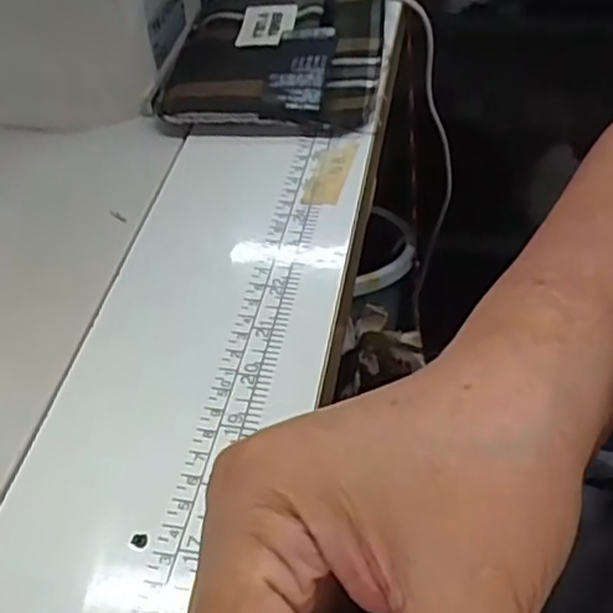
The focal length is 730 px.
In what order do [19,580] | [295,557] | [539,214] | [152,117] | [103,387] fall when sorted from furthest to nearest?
[539,214]
[152,117]
[103,387]
[19,580]
[295,557]

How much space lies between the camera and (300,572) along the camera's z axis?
142 mm

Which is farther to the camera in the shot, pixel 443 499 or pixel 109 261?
pixel 109 261

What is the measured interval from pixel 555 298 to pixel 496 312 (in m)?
0.02

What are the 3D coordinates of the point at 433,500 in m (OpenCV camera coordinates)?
(0.026, 0.039, 0.147)

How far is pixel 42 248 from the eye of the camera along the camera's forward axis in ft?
1.21

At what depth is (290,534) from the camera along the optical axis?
14.3cm

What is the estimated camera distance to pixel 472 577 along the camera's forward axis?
0.14 metres

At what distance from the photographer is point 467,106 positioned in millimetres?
1310

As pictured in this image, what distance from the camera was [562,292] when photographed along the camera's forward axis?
19.3cm

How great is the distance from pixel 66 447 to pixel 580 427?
192 millimetres

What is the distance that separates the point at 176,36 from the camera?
0.47 m

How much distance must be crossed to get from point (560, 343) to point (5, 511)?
0.20 metres

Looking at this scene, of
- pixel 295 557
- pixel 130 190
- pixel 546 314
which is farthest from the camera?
pixel 130 190

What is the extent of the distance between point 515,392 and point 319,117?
0.28 meters

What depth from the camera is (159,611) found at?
23.3 centimetres

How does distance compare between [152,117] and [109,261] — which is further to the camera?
[152,117]

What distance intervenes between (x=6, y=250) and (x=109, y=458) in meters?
0.15

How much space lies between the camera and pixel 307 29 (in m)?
0.46

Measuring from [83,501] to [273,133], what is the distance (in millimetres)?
232

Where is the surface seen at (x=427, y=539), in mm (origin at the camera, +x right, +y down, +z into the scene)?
(24, 47, 146)

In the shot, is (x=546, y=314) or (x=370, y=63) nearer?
(x=546, y=314)

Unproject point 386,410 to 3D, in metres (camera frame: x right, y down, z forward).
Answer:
(0.018, 0.023, 0.160)
